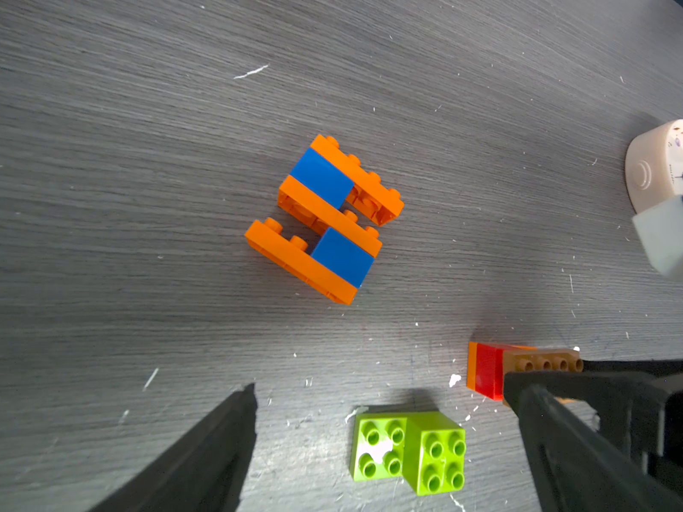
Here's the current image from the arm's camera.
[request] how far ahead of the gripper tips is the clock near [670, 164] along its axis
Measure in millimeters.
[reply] 254 millimeters
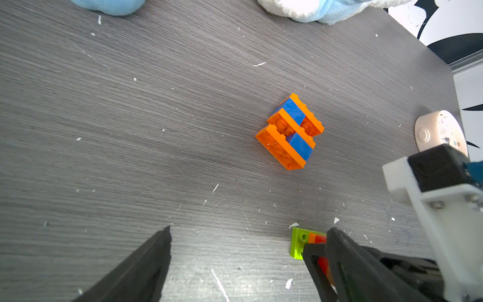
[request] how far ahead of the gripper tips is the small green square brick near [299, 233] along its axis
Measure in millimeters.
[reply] 79 millimeters
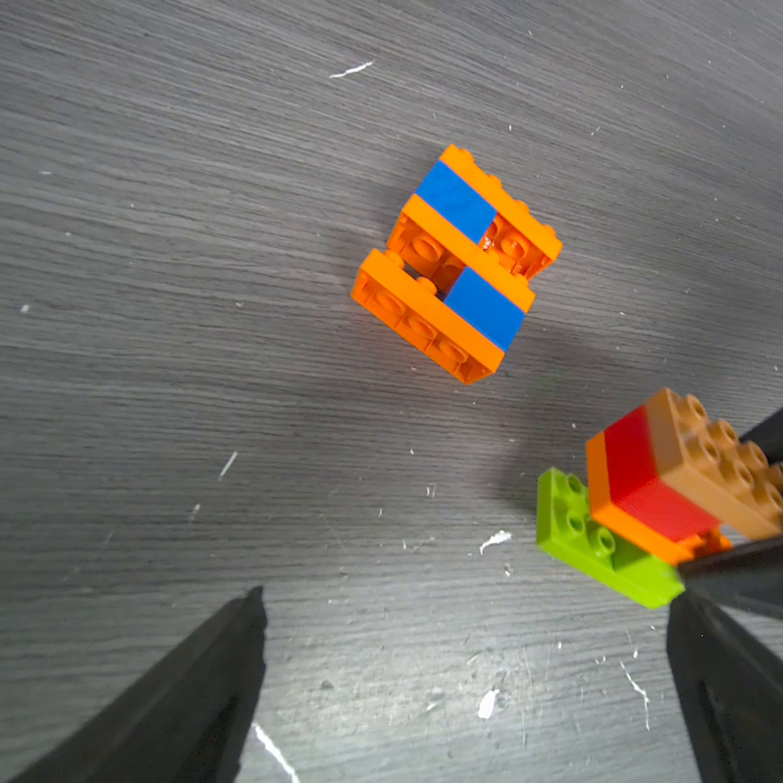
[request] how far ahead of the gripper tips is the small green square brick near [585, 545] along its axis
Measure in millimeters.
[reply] 57 millimeters
